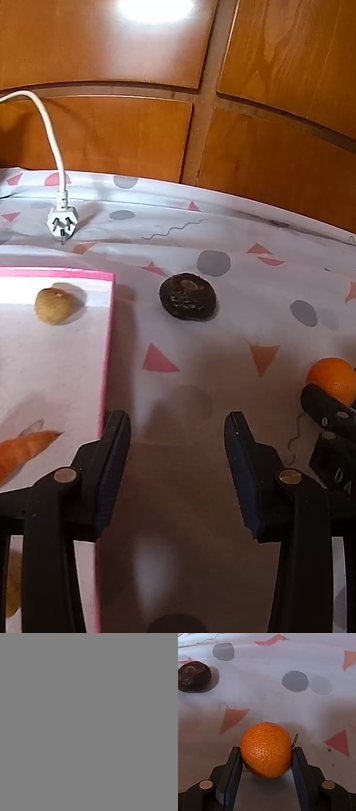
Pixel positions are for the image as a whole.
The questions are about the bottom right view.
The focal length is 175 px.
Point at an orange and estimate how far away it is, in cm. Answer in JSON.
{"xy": [266, 749], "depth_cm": 10.3}
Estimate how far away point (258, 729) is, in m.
0.114
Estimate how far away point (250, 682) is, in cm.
19.8
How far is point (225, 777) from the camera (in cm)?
8.5
